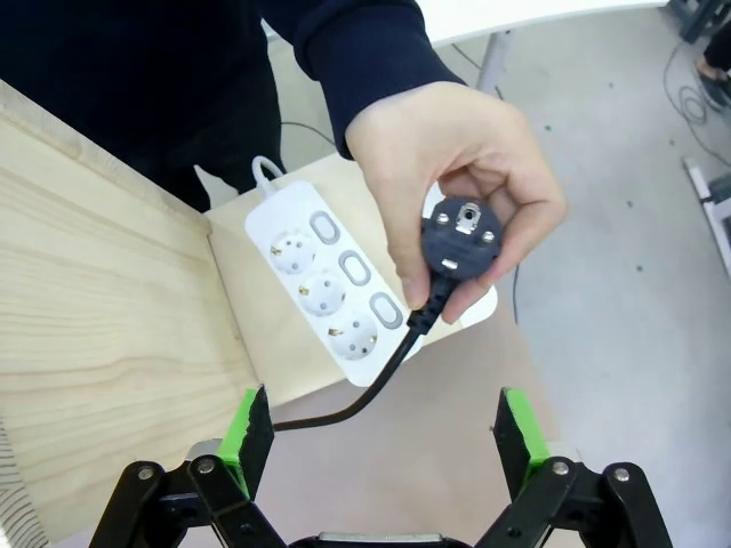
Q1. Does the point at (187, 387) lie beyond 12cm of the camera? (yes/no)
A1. Yes

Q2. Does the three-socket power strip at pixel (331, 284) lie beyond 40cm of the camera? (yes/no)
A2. No

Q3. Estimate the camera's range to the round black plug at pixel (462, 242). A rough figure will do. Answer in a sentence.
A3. I'd estimate 17cm.

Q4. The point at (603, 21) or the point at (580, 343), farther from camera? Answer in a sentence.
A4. The point at (603, 21) is further.

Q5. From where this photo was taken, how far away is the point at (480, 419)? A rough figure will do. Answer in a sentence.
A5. I'd estimate 39cm.

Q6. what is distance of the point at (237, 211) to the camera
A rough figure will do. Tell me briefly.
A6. 38cm, roughly.

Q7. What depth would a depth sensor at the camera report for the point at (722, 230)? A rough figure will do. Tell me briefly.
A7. 126cm or so.

